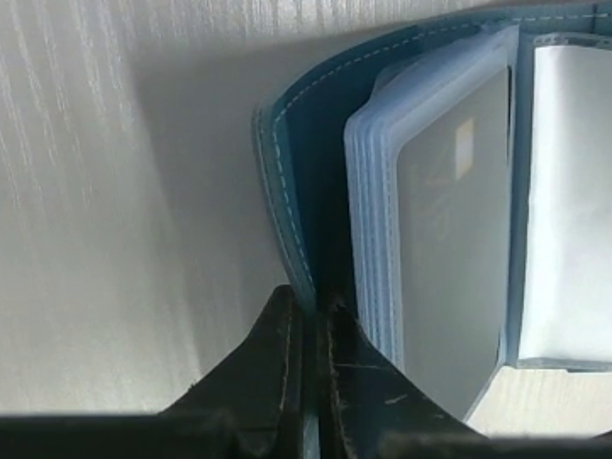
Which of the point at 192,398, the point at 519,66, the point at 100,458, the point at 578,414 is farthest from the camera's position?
the point at 578,414

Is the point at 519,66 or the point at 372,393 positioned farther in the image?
the point at 519,66

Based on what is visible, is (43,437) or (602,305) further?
(602,305)

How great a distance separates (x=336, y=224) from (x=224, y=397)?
0.05 m

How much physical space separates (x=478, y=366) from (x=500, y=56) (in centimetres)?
7.3

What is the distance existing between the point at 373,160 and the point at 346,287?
3.2 cm

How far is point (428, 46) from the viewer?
0.14m

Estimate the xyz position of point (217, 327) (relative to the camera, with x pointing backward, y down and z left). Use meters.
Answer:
(-0.158, 0.023, 0.021)

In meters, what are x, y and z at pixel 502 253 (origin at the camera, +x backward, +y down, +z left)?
(-0.160, 0.006, -0.047)

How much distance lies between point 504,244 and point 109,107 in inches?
3.77

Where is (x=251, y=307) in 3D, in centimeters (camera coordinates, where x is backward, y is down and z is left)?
(-15.9, 1.9, 1.3)

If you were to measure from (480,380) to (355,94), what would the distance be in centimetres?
7.8

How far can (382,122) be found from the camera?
0.353 ft

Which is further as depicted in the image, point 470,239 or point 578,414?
point 578,414

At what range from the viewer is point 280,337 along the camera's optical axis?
0.358 feet

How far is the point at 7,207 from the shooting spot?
127mm

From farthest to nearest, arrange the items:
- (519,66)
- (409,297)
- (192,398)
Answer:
1. (519,66)
2. (409,297)
3. (192,398)

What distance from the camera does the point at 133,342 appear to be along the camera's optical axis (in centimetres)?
15.0

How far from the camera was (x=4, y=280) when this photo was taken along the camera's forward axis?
133mm

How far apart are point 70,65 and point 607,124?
0.374ft

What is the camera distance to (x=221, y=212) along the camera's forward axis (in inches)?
5.73

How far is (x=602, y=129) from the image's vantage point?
14.8cm

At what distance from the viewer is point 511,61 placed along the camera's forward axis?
14.2 cm
